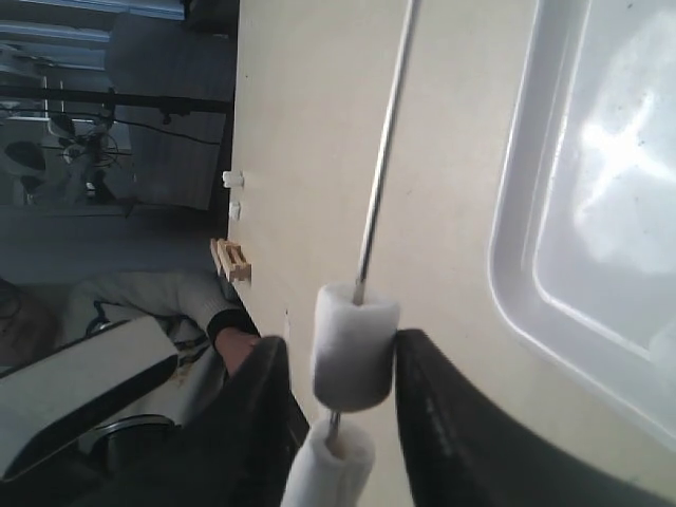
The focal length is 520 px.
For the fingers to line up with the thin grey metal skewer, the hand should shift 42 mm to the right.
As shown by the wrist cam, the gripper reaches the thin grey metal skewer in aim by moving up.
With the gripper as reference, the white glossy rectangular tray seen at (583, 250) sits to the right.
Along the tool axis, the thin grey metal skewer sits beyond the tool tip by 233 mm.
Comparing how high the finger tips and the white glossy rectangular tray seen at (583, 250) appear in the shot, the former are lower.
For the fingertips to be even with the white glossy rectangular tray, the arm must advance 69 mm.
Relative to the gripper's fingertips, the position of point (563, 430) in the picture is lower.
